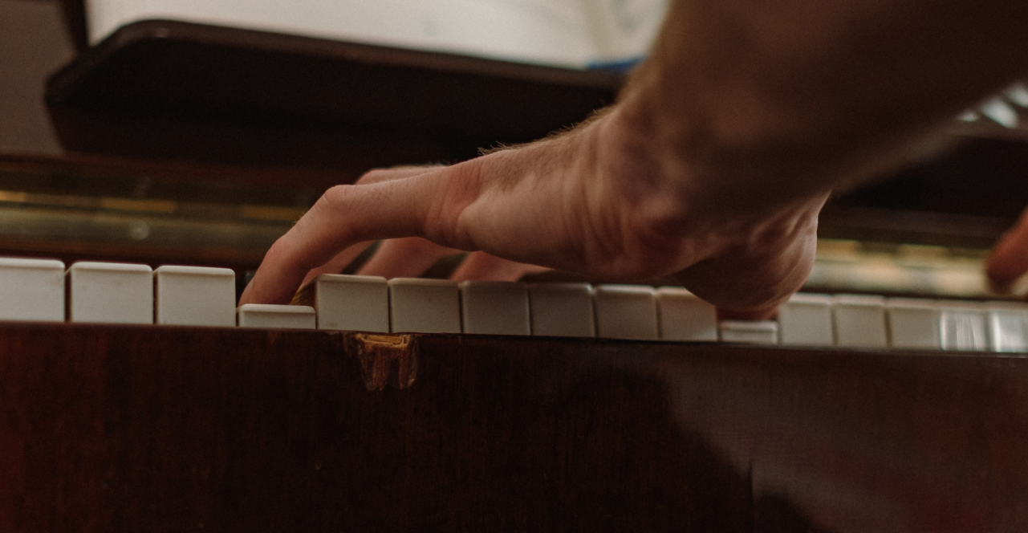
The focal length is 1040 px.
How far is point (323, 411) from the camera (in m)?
0.284
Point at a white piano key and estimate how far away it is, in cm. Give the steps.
Location: (110, 292)
Opposite edges: (68, 289), (152, 296)
Apparent span = √((152 - 68)² + (296 - 289)²) = 84 px
Physical span ≈ 2.3 cm
Distance from the camera = focal length · physical span / apparent span = 1040 · 2.3 / 84 = 28.5 cm
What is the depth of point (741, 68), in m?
0.238
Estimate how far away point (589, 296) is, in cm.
34.1
